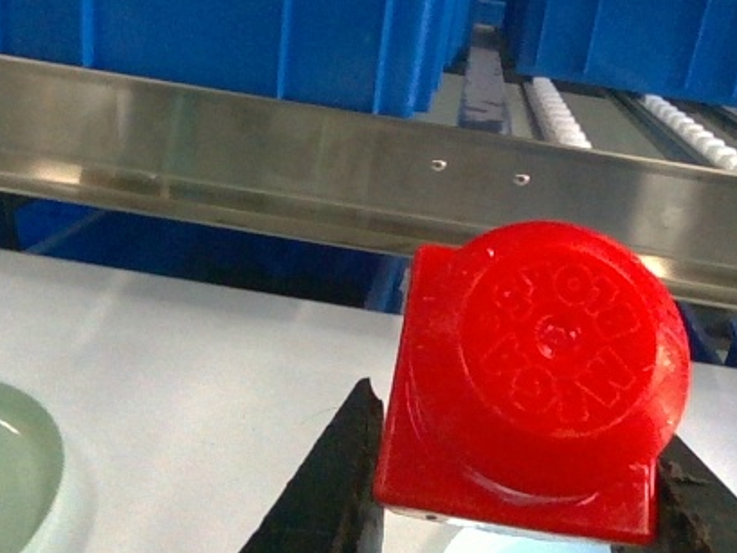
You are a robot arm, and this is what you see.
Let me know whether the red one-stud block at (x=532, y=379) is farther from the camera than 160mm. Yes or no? No
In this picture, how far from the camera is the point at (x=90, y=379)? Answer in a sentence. The camera sees the point at (x=90, y=379) at a depth of 505mm.
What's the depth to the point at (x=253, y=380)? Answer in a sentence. Looking through the camera, the point at (x=253, y=380) is about 519mm away.
